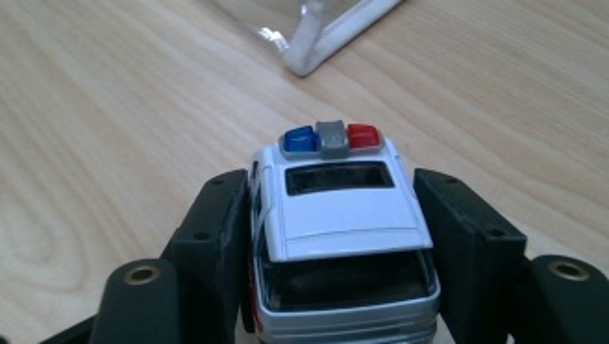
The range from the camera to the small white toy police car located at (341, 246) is 70 mm.
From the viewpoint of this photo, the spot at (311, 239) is 70 mm away.
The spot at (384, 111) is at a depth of 151 mm.
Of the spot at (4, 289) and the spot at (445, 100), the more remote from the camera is the spot at (445, 100).
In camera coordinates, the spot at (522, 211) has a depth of 131 mm.
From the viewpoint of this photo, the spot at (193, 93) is 150 mm away.
